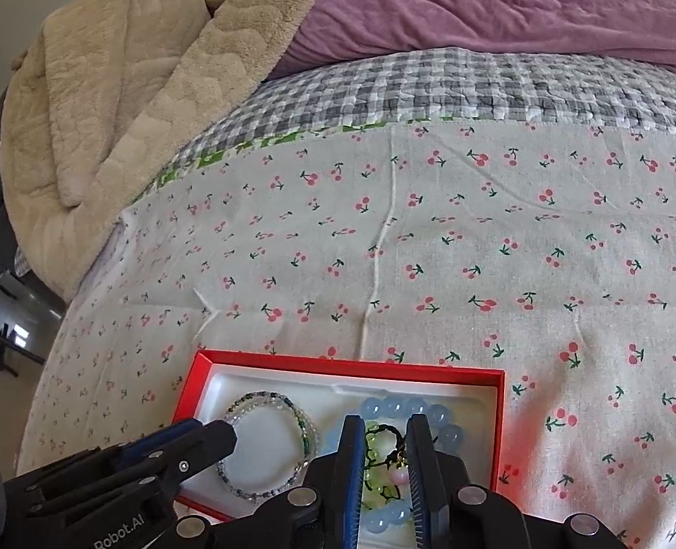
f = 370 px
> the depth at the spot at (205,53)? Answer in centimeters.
52.2 centimeters
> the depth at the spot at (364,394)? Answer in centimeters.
17.9 centimeters
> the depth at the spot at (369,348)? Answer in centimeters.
23.2 centimeters
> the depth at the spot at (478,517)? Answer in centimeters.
6.2 centimeters
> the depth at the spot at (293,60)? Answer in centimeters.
52.1 centimeters
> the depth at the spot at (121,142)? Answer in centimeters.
52.4 centimeters
